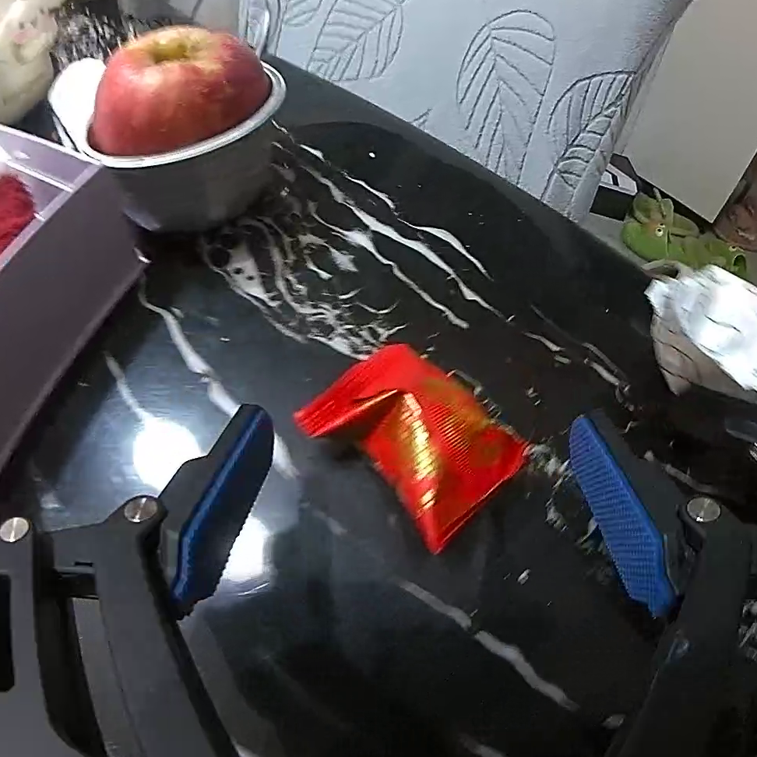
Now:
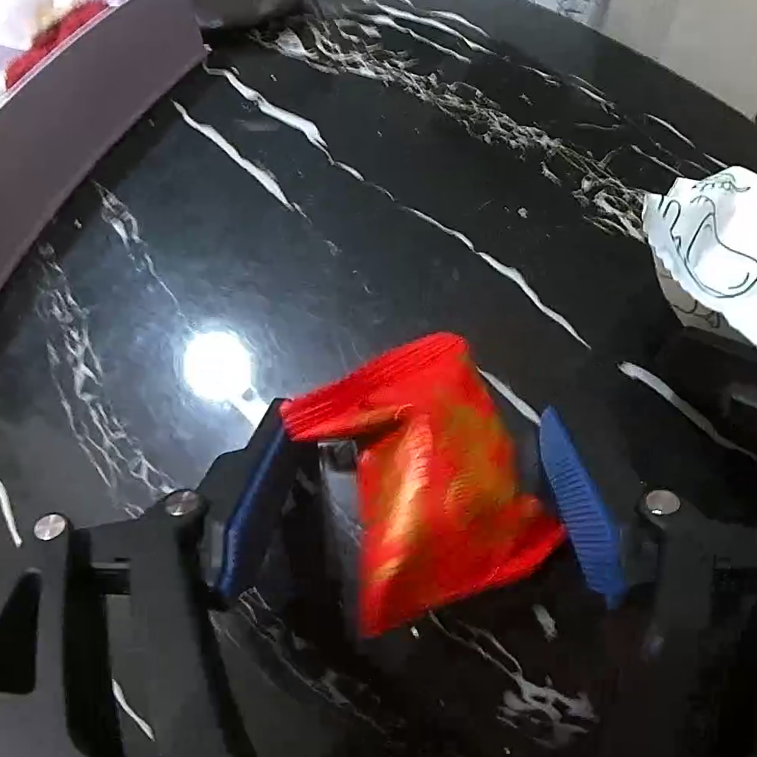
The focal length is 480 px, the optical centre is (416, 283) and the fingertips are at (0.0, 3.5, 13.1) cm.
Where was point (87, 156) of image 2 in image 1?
[18, 419]
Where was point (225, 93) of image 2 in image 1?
[167, 348]
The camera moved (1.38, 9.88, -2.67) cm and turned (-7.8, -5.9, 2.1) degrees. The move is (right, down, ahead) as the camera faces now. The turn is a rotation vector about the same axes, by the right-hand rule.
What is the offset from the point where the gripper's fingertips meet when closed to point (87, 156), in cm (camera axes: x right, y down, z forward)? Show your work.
Match in image 1: (18, 419)
Lens distortion: too large to triangulate
Estimated depth ≈ 17.6 cm
Right of the camera ≈ -15.1 cm
Down from the camera ≈ -5.8 cm
From the fingertips = (right, down, depth) - fingertips = (-15.1, -5.8, 17.6) - (0.0, 3.5, 13.1) = (-15.1, -9.3, 4.5) cm
Between the fingers? no
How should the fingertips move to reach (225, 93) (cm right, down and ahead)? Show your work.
Match in image 1: (167, 348)
Lens distortion: too large to triangulate
Estimated depth ≈ 20.4 cm
Right of the camera ≈ -9.2 cm
Down from the camera ≈ -9.2 cm
From the fingertips = (right, down, depth) - fingertips = (-9.2, -9.2, 20.4) - (0.0, 3.5, 13.1) = (-9.2, -12.7, 7.3) cm
Between the fingers? no
